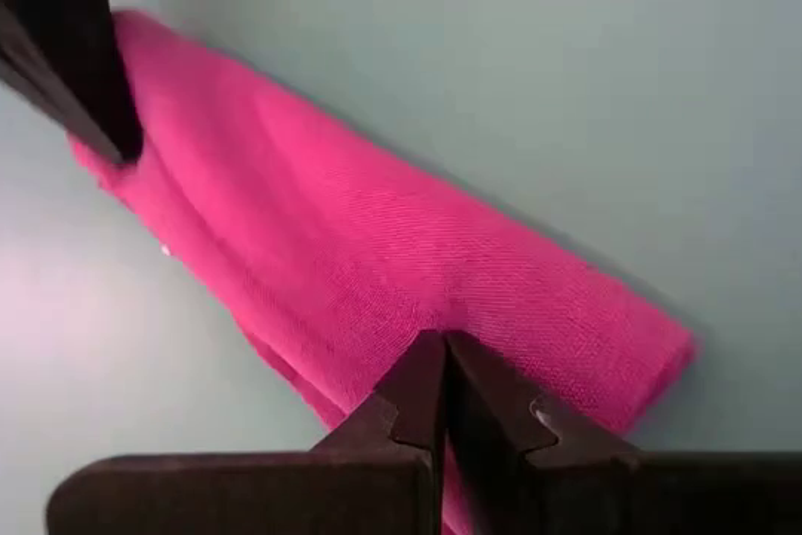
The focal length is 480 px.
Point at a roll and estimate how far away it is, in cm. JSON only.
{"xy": [412, 321], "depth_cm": 11.0}
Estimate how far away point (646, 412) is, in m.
0.089
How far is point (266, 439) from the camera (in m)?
0.143
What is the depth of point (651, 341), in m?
0.088
